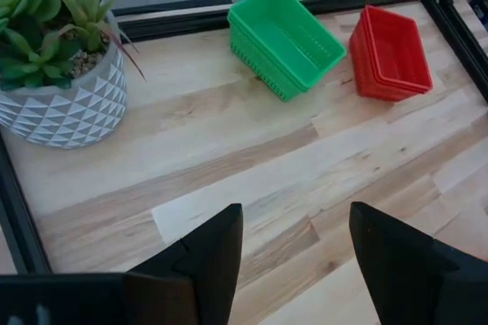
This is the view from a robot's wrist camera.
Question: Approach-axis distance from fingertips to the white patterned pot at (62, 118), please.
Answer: 16.8 centimeters

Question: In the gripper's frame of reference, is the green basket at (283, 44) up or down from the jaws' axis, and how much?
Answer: up 7.9 centimeters

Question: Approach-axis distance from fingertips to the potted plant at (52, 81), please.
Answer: 14.7 centimeters

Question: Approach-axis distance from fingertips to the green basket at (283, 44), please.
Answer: 43.1 centimeters

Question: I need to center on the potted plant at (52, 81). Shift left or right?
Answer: left

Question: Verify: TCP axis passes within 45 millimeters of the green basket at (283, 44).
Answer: no

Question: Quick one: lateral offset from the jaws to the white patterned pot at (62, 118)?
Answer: left 20.1 centimeters

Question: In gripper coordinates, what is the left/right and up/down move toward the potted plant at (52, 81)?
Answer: left 18.7 centimeters; up 3.9 centimeters

